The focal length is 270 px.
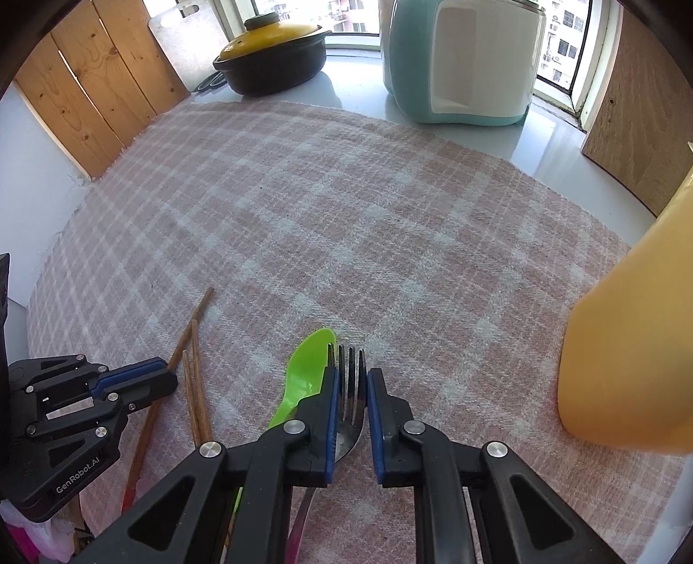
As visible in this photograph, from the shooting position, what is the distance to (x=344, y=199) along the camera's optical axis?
0.19 m

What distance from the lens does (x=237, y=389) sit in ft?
0.46

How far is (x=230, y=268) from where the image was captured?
17.7cm

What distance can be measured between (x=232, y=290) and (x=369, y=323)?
0.09 m

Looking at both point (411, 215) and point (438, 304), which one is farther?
point (411, 215)

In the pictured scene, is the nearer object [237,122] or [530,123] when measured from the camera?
[530,123]

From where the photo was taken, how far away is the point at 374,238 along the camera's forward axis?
17.0cm

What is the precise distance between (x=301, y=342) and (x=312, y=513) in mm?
98

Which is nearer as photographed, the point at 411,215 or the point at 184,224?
the point at 411,215

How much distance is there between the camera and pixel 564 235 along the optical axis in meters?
0.15

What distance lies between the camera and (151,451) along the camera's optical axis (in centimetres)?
12.6

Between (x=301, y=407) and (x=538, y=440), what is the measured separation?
130 mm

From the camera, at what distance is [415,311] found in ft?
0.48

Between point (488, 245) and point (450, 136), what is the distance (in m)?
0.12

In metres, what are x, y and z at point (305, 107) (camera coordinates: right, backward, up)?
(-0.047, -0.261, 0.201)

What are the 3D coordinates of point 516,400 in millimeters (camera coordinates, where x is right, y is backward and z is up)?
(93, -116, -62)

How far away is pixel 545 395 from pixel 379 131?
24.1cm

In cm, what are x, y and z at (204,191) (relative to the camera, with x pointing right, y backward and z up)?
(-13.3, -22.1, 8.7)

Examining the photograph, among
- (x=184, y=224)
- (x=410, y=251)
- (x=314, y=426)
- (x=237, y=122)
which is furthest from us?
(x=237, y=122)

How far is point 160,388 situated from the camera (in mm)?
129

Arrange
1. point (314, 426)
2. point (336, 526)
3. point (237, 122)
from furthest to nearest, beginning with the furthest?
point (237, 122) → point (336, 526) → point (314, 426)

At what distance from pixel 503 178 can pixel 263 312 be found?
204 mm

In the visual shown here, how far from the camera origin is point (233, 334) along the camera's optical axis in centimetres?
15.5
